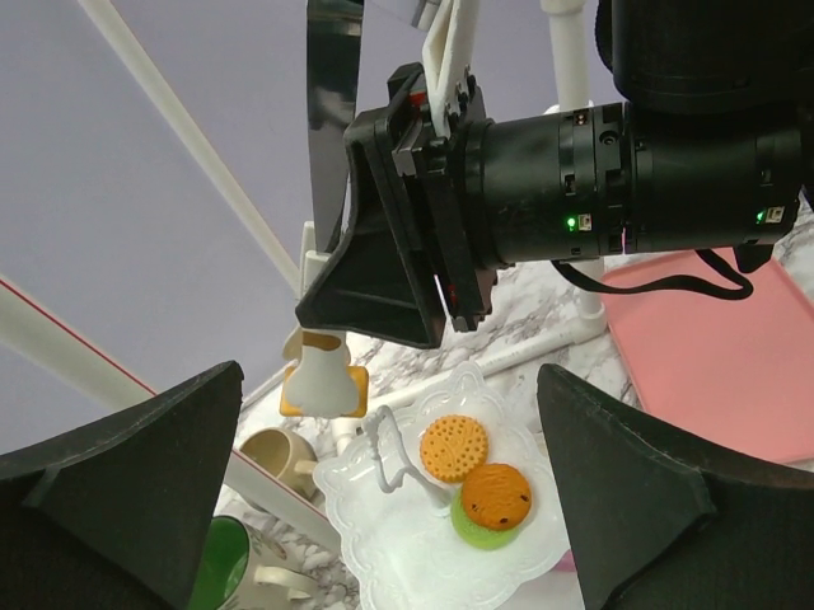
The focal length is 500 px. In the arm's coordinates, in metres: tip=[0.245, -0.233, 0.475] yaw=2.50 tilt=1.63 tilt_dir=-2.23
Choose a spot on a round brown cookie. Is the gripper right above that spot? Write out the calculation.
Round brown cookie: at (496, 494)
Spot straight below the gripper: (510, 568)
Gap right in the picture ≈ -0.002 m
Gap up in the picture ≈ 0.039 m
Picture right, in the arm's axes = (cos(yaw), sin(yaw)) = (cos(2.50), sin(2.50)) = (-0.801, 0.598)
Picture up, in the arm's axes = (-sin(yaw), cos(yaw)) = (-0.598, -0.801)
Move = gap right * picture right + gap up * picture up = -0.002 * (-0.801, 0.598) + 0.039 * (-0.598, -0.801) = (-0.022, -0.032) m
New position = tip + move = (0.245, -0.233) + (-0.022, -0.032) = (0.223, -0.265) m
Length of the move = sqrt((-0.022)^2 + (-0.032)^2) = 0.039 m
Lined up (within 0.02 m)? 0.039 >= 0.02, so no
